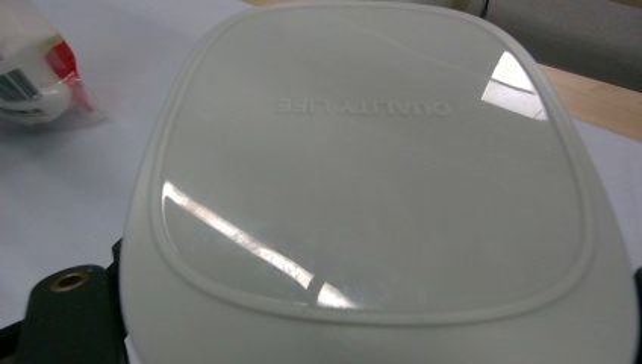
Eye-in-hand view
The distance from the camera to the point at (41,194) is 0.219 m.
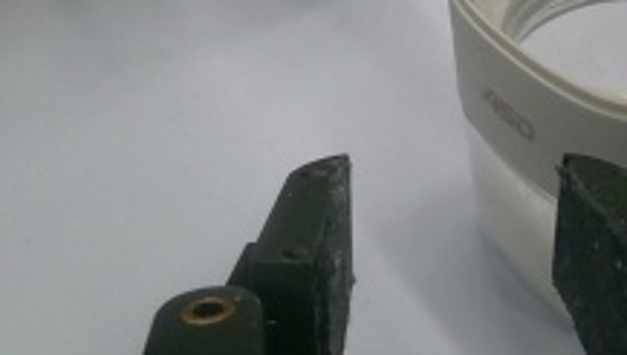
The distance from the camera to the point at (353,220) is 0.229 m.
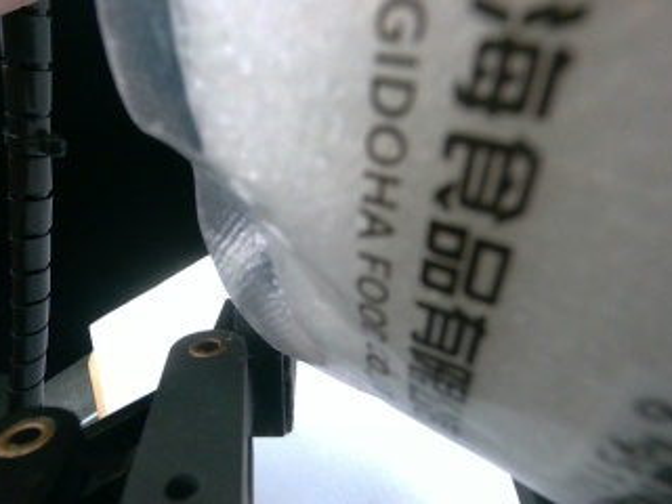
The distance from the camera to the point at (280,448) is 0.242 m.
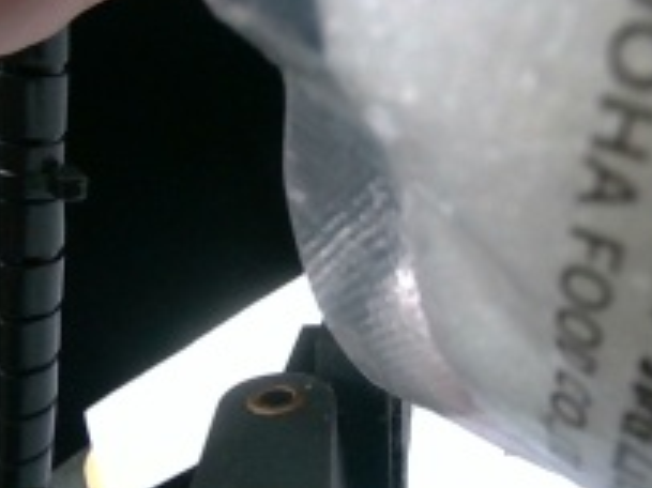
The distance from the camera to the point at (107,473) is 0.363 m.
